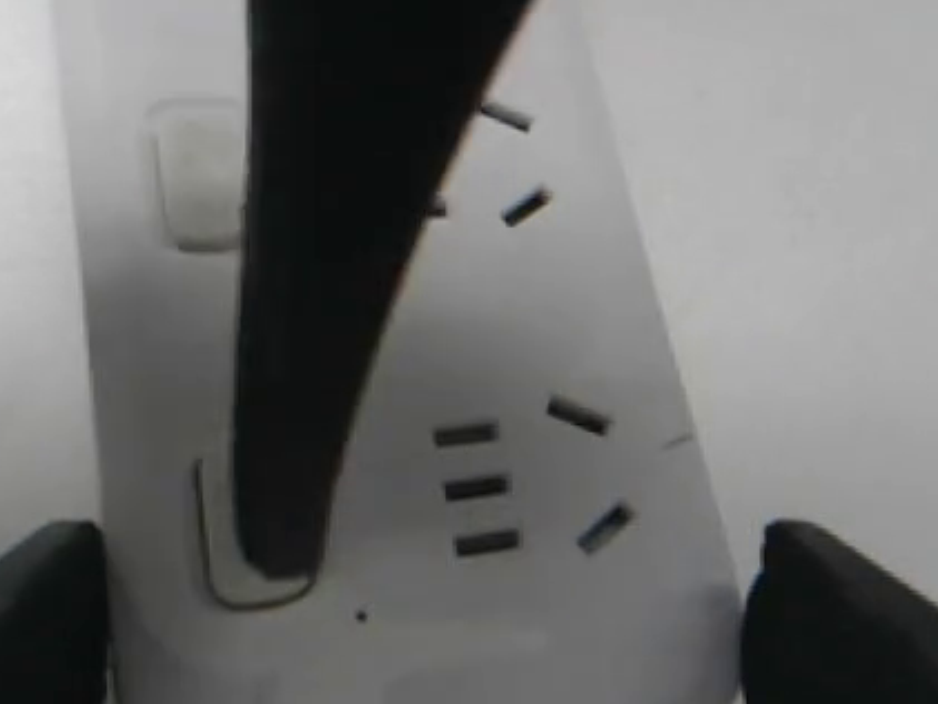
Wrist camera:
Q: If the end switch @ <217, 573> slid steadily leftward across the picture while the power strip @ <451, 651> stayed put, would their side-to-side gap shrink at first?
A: no
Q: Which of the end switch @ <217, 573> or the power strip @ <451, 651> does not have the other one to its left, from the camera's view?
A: the end switch
